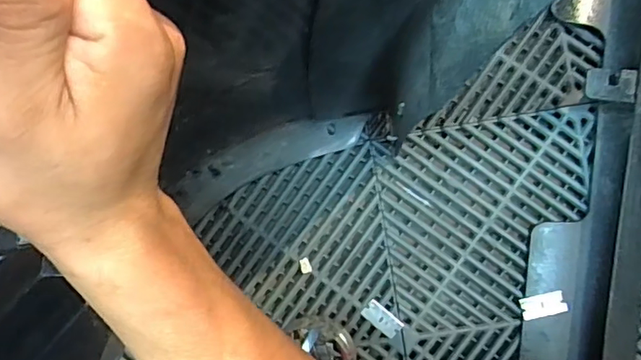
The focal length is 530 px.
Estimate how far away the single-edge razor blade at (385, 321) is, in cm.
52.2
